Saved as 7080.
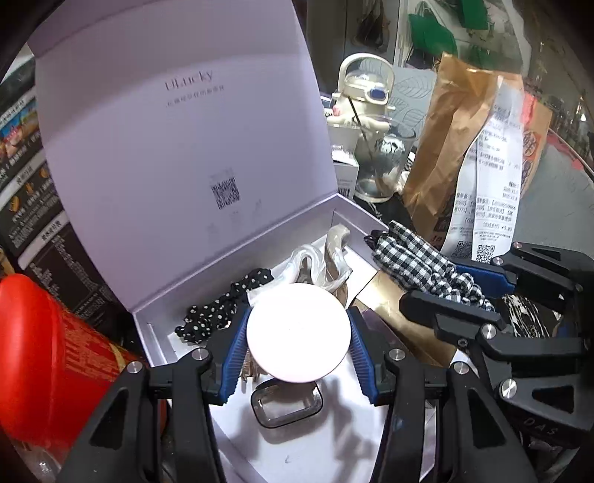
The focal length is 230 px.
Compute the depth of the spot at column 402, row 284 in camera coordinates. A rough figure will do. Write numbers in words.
one hundred nine millimetres

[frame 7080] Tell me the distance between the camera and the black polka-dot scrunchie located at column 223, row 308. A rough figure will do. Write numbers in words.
one hundred eighty-one millimetres

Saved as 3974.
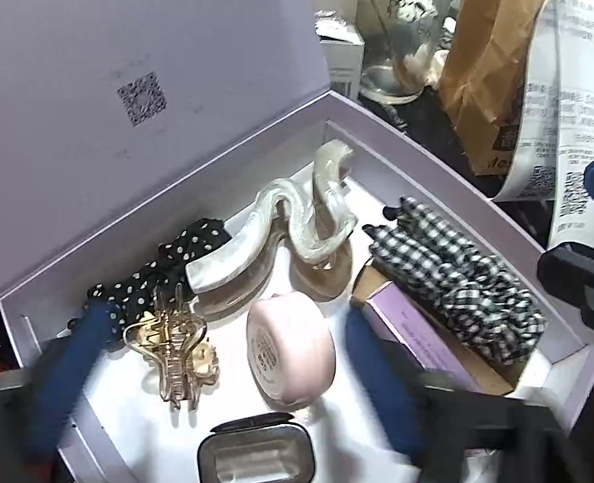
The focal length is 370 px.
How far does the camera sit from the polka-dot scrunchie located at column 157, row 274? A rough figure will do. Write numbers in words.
one hundred eighty-three millimetres

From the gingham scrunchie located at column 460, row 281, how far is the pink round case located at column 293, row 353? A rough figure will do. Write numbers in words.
seventy-four millimetres

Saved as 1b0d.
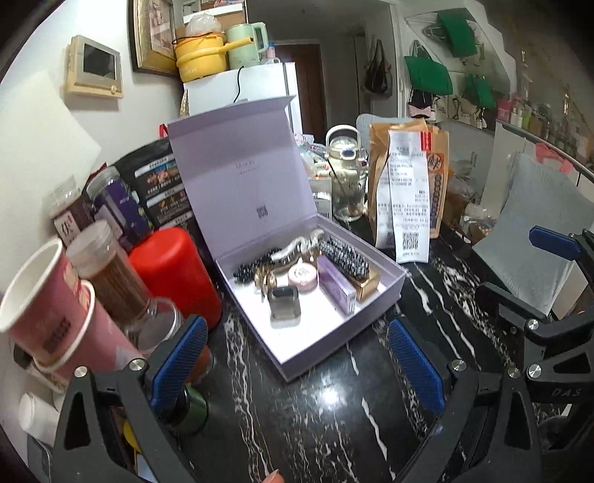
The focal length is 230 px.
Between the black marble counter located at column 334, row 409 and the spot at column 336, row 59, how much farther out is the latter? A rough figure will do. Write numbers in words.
two thousand two hundred fifty-six millimetres

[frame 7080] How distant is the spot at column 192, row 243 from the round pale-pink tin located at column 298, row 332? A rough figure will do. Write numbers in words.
one hundred four millimetres

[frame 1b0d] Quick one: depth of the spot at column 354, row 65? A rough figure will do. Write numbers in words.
two thousand two hundred sixty millimetres

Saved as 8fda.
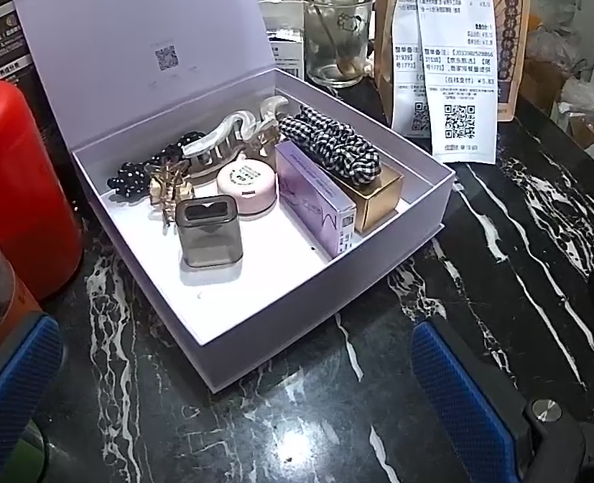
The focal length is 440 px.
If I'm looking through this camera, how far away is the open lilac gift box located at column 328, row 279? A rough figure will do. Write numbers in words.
two hundred sixty-eight millimetres

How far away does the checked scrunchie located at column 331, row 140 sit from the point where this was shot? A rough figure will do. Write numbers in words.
three hundred twenty-four millimetres

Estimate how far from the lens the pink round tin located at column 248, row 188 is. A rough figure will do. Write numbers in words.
three hundred fifty-two millimetres

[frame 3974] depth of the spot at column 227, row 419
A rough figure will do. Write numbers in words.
one hundred seventy millimetres

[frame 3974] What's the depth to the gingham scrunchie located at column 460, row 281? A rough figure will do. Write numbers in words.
one hundred forty-five millimetres

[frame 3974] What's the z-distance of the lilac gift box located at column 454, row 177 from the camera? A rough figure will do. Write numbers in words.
one hundred eighty-eight millimetres

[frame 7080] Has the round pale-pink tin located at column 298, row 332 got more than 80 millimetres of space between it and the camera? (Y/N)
Y

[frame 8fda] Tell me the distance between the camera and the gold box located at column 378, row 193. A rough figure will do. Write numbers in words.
three hundred twenty-seven millimetres

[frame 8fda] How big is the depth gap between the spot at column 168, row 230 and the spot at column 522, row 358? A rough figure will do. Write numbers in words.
seventy-three millimetres

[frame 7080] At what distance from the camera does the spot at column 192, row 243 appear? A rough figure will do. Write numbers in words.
one hundred fifty-six millimetres

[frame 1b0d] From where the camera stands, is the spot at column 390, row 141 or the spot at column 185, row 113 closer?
the spot at column 390, row 141

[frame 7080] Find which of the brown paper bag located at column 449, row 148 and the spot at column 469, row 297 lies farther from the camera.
the brown paper bag located at column 449, row 148

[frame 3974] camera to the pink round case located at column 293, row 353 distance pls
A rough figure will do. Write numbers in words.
one hundred thirty-six millimetres

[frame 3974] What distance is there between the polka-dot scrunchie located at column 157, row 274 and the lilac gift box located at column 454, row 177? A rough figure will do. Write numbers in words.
one hundred sixty-six millimetres

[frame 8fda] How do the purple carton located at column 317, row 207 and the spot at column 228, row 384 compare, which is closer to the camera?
the spot at column 228, row 384

